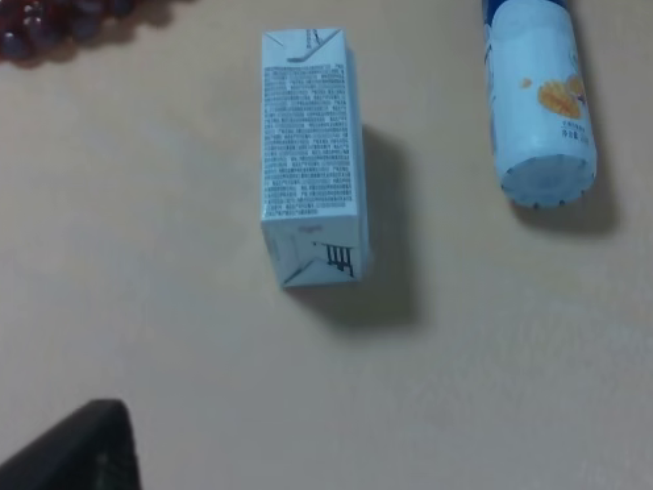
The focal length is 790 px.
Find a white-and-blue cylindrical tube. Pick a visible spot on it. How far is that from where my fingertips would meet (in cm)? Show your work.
Where the fingertips would meet: at (436, 427), depth ≈ 12.0 cm
White-and-blue cylindrical tube: at (539, 63), depth ≈ 40.4 cm
Forward = object depth - fingertip depth = 40.4 - 12.0 = 28.4 cm
Right of the fingertips ≈ 6.3 cm
Down from the fingertips ≈ -11.2 cm
Straight-line distance = √(forward² + right² + down²) = √(28.4² + 6.3² + (-11.2)²) = 31.2 cm
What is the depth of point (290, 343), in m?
0.376
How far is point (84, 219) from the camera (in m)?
0.408
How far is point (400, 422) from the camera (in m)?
0.357
